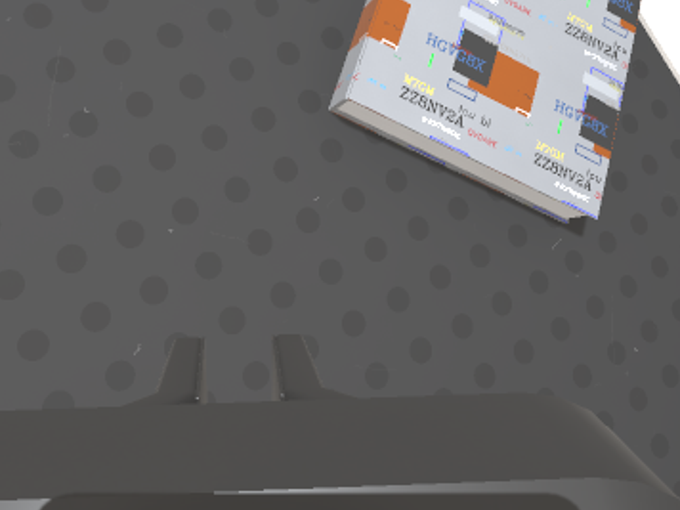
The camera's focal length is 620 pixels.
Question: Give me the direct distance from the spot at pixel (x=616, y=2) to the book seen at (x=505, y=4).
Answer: 66 mm.

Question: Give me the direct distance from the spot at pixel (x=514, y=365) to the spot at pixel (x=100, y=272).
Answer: 183 mm.

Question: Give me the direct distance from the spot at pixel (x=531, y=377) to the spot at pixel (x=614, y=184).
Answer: 107 mm.

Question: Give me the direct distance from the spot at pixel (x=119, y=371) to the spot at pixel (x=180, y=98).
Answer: 108 mm.

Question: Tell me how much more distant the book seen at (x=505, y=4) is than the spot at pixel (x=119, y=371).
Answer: 63 mm.

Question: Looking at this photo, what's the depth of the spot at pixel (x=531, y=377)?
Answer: 296 mm.

